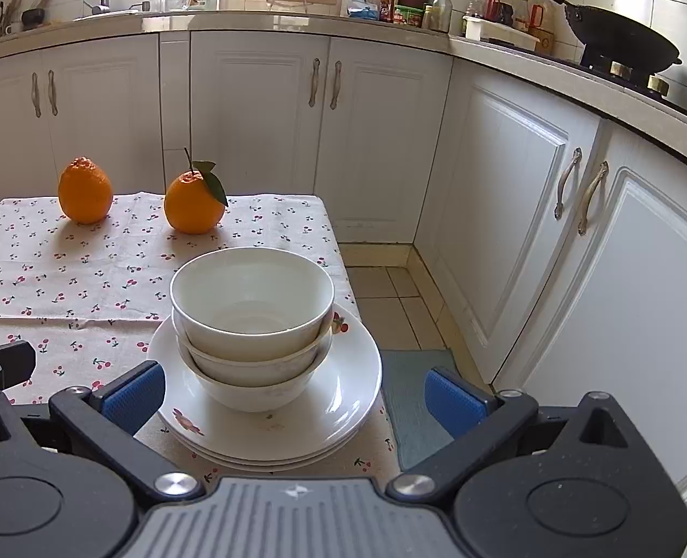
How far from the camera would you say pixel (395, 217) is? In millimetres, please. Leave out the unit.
1374

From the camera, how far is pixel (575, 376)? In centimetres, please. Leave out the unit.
66.8

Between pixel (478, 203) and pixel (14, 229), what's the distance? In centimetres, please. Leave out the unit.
101.9

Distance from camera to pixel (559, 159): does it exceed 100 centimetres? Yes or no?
No.

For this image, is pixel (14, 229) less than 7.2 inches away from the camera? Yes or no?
No.

